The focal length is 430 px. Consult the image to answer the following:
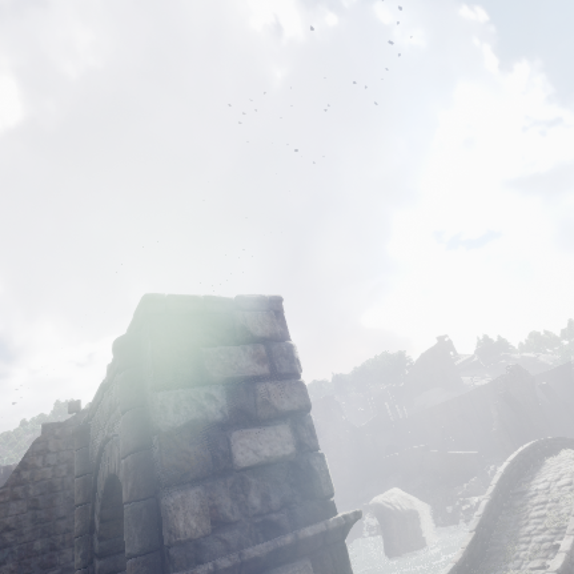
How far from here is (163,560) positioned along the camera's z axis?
19.0ft

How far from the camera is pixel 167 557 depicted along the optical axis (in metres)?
5.65

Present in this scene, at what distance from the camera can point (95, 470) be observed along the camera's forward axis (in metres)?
9.86

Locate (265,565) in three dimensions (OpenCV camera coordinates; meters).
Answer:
(-0.27, 3.66, 5.83)

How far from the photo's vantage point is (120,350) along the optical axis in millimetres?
7118

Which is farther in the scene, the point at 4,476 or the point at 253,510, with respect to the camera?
the point at 4,476

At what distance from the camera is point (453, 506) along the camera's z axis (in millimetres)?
33617

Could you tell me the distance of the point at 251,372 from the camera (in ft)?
23.2

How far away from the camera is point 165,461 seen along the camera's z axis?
584cm

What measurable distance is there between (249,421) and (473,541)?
11994mm

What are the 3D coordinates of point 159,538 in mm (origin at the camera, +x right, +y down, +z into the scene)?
(-1705, 3378, 5968)

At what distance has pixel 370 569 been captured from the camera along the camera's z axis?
29004 mm

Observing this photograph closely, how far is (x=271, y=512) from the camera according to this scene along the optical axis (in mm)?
6234

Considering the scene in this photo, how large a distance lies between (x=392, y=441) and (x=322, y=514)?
52165mm

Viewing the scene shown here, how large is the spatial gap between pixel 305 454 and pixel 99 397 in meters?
5.68

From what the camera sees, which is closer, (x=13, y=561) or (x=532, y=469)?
(x=13, y=561)

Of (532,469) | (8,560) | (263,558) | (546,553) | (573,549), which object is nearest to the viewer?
(263,558)

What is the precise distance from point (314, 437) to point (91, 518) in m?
6.36

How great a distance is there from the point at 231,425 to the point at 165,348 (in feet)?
5.02

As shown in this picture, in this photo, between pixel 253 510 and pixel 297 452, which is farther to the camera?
pixel 297 452

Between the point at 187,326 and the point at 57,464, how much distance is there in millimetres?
11454

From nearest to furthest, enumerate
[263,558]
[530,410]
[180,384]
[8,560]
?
[263,558], [180,384], [8,560], [530,410]

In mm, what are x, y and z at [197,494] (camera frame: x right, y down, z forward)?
(-1173, 2755, 5843)
